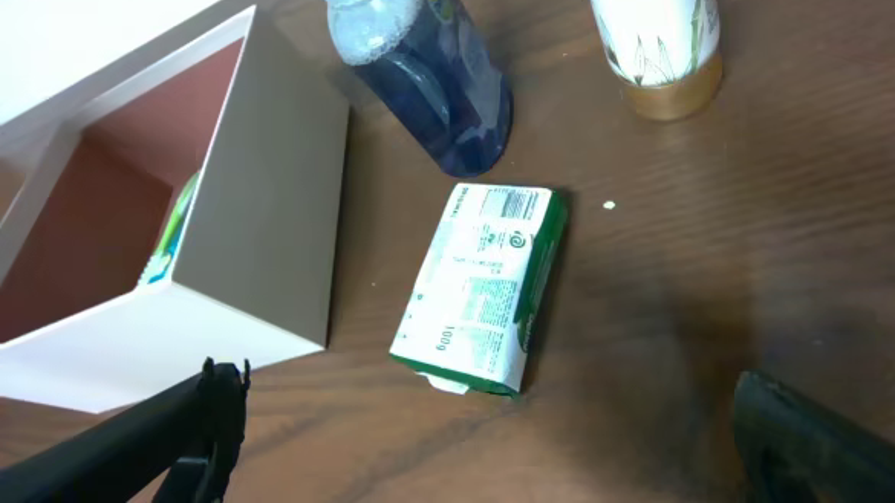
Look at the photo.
(1) Which gripper-frame move puts the fingers right at the container seen at column 403, row 29? No need to be exact. Write numbers in words.
Solution: One inch to the left, two inches up and six inches forward.
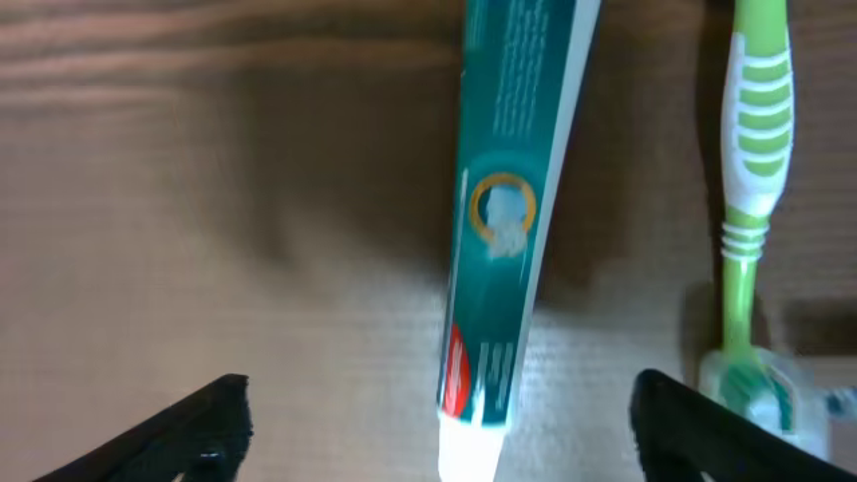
(2) Which gripper-frame move puts the fingers right at the teal toothpaste tube? No need to be exact. Write numbers in words.
Solution: One inch to the right, three inches up and one inch forward.
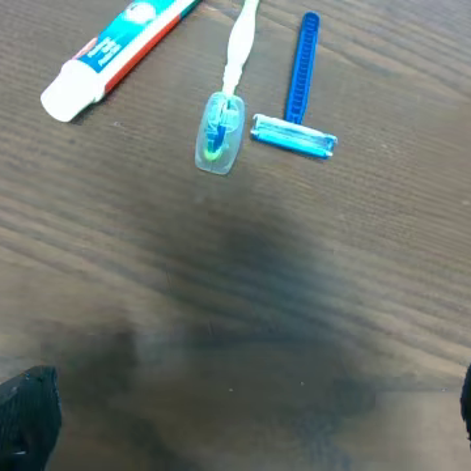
(3) Which gripper-frame move puts the fingers right at the teal toothpaste tube? No need to be exact. Write numbers in words.
Solution: Three inches to the left, two inches up and six inches forward.
